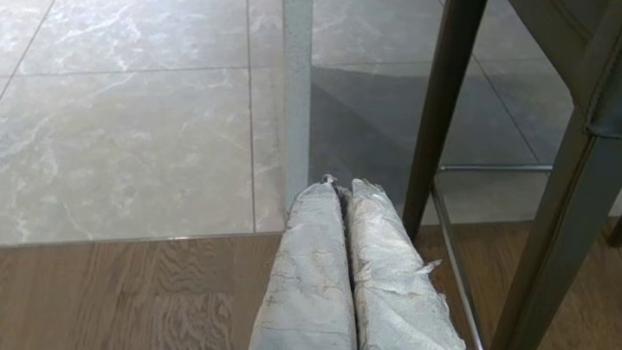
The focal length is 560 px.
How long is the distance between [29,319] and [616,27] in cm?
90.1

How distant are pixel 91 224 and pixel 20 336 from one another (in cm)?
25.3

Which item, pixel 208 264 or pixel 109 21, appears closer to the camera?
pixel 208 264

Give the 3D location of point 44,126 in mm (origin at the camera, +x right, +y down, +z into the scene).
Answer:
(-619, -112, 1300)

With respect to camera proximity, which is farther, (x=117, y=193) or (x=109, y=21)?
(x=109, y=21)

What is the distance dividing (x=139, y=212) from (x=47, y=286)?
0.22 meters

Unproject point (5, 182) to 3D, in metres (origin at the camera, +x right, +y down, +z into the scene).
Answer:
(-0.632, 0.016, 1.144)

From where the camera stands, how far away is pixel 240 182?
1162 mm

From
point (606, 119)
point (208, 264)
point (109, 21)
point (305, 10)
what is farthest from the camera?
point (109, 21)

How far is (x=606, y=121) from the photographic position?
38.1cm

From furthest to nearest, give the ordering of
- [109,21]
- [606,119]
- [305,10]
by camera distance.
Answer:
[109,21], [305,10], [606,119]

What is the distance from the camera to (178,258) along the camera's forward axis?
3.269 feet

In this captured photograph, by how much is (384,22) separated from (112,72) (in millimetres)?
797

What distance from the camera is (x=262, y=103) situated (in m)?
1.40

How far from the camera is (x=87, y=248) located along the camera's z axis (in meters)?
1.01

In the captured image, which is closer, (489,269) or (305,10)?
(305,10)

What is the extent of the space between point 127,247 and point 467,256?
62.1cm

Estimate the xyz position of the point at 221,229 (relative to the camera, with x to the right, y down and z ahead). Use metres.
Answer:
(-0.170, 0.104, 1.057)

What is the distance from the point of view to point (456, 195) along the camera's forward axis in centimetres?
115.8

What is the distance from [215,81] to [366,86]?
38.4 centimetres

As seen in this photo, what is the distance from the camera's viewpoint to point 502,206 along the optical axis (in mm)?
1135

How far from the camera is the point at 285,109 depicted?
0.92 m

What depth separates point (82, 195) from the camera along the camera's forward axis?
3.663 ft
